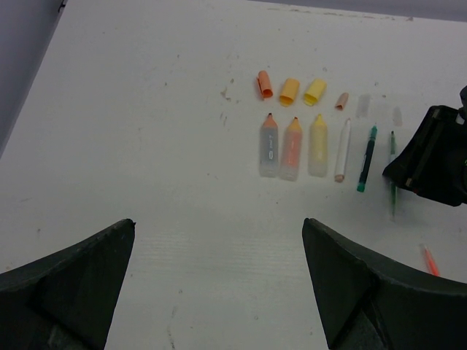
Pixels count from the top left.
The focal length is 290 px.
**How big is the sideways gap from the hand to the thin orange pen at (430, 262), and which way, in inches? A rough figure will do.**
Should be 10 in to the right.

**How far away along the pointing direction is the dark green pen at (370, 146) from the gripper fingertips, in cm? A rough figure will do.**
23 cm in the pointing direction.

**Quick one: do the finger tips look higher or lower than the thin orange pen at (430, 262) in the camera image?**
The finger tips are higher in the camera image.

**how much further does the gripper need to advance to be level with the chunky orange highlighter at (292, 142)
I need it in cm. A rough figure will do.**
It's 23 cm.

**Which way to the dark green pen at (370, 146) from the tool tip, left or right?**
I'm going with right.

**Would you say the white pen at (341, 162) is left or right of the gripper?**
Pretty sure it's right.

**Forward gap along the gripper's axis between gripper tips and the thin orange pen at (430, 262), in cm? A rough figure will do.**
Roughly 8 cm.

